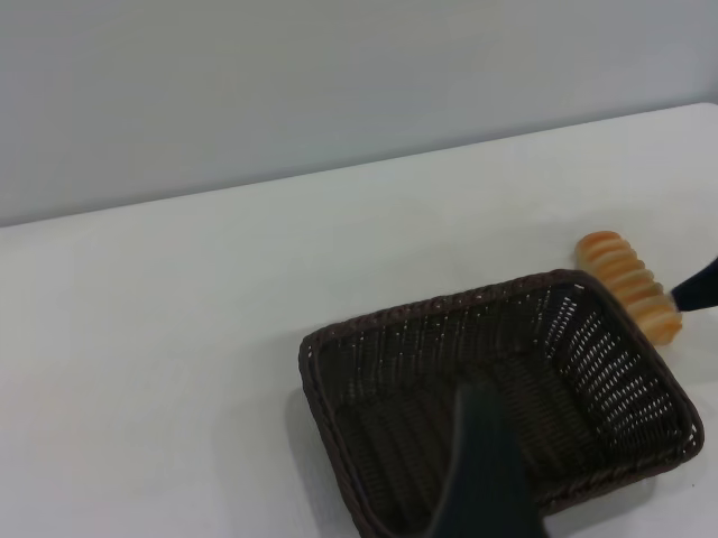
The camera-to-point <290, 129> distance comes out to 0.788 m.
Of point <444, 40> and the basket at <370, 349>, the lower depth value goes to the basket at <370, 349>.
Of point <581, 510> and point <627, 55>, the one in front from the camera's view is point <581, 510>.
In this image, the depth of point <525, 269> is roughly 0.778 m.
